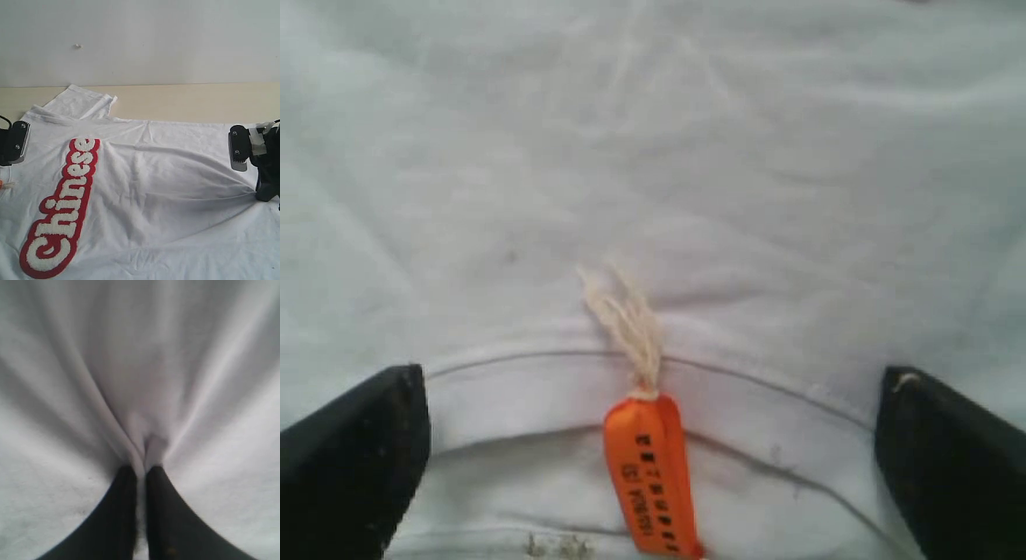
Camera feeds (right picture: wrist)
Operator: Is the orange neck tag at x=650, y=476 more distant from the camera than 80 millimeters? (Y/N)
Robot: Y
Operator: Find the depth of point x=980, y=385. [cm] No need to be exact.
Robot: It's 12 centimeters away.
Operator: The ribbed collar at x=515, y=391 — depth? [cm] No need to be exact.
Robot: The ribbed collar at x=515, y=391 sits about 14 centimeters away.
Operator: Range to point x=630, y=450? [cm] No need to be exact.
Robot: 12 centimeters, roughly.
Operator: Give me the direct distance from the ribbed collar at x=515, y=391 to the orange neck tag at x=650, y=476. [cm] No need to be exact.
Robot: It comes to 4 centimeters.
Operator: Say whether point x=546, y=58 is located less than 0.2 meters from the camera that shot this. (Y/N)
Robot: Y
